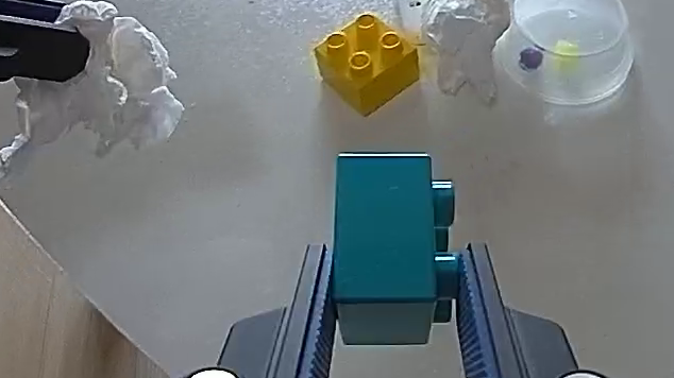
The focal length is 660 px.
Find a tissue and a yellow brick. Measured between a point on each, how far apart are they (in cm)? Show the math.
Tissue: at (465, 18), depth ≈ 25.7 cm
Yellow brick: at (365, 56), depth ≈ 26.3 cm
Offset across the image ≈ 4.2 cm
Depth offset = 26.3 − 25.7 = 0.6 cm
Total distance = √(offset across the image² + depth offset²) = √(4.2² + 0.6²) = 4.2 cm
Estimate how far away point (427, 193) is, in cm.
12.5
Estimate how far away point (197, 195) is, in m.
0.255
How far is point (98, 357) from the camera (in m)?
0.657
